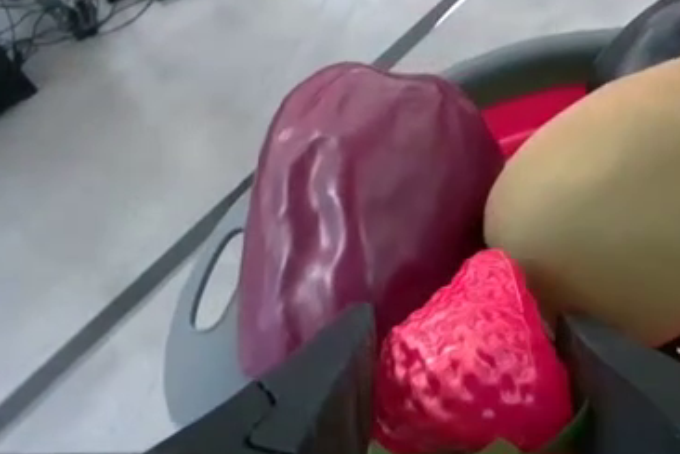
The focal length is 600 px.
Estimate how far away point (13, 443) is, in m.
1.420
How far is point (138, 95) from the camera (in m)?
2.131
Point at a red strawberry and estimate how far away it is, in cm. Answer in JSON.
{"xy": [470, 382], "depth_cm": 9.0}
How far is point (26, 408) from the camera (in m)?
1.473
